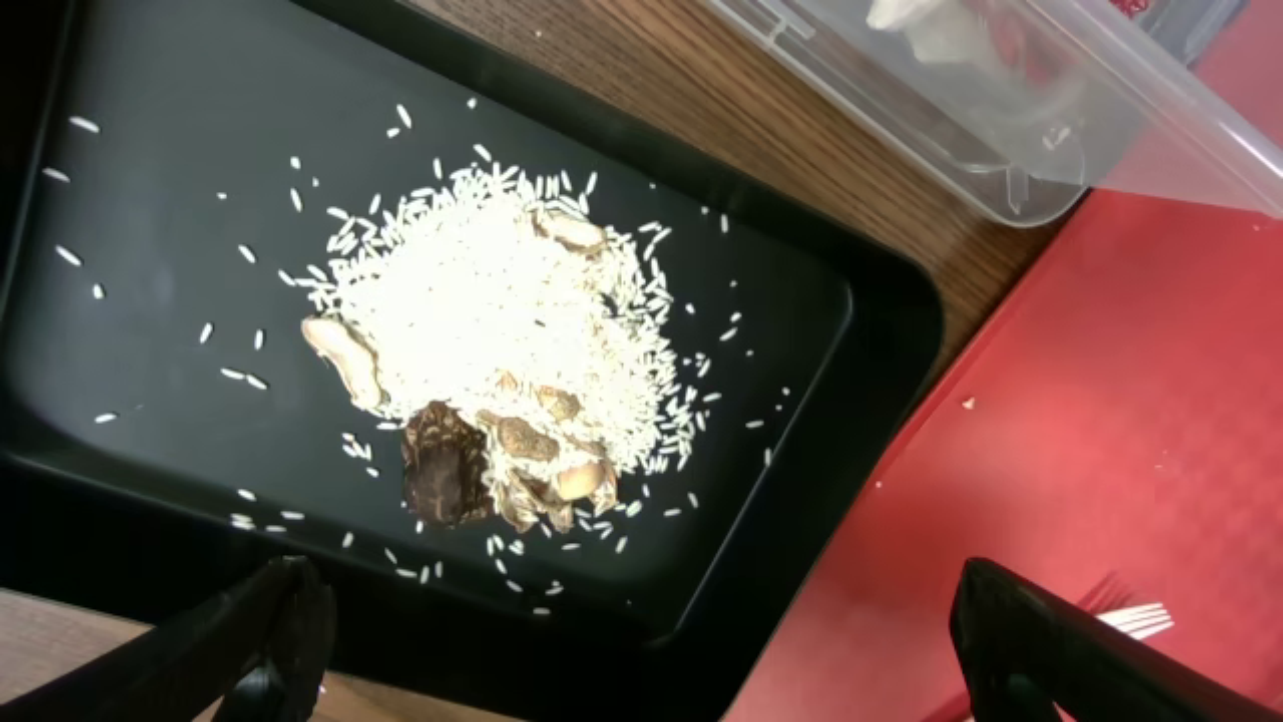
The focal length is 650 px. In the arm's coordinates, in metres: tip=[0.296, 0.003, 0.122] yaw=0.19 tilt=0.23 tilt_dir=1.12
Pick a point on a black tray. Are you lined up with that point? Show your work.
Black tray: pixel (225, 87)
Where the gripper would land: (587, 364)
Error right in the image ≈ -0.101 m
Error up in the image ≈ 0.084 m
Image right, in the arm's axes = (cos(yaw), sin(yaw)) = (cos(0.19), sin(0.19)) = (0.982, 0.189)
Image up, in the arm's axes = (-sin(yaw), cos(yaw)) = (-0.189, 0.982)
Move = error right × image right + error up × image up = -0.101 × (0.982, 0.189) + 0.084 × (-0.189, 0.982) = (-0.115, 0.063) m
Goal = tip + move = (0.296, 0.003) + (-0.115, 0.063) = (0.181, 0.066) m
Distance to move = √((-0.115)² + 0.063²) = 0.131 m
Lined up (within 0.02 m)? 0.131 ≥ 0.02, so no
